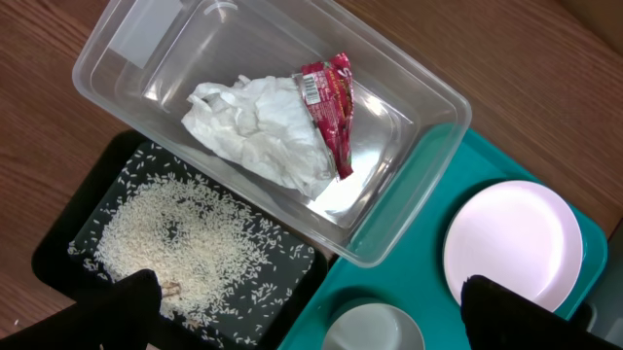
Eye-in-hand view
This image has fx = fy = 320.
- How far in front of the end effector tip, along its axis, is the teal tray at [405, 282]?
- around 231 mm
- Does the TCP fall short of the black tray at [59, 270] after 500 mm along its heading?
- no
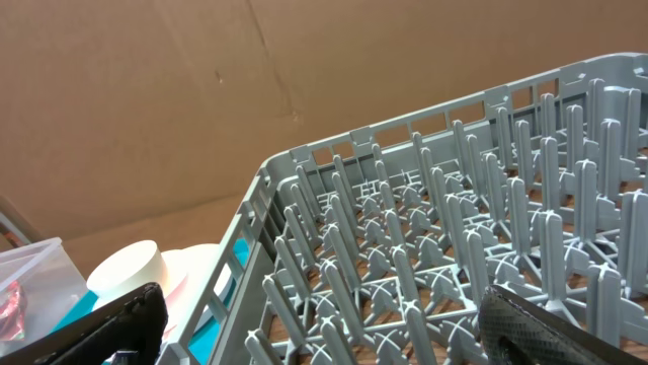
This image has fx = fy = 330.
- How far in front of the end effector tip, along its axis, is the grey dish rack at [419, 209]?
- around 253 mm
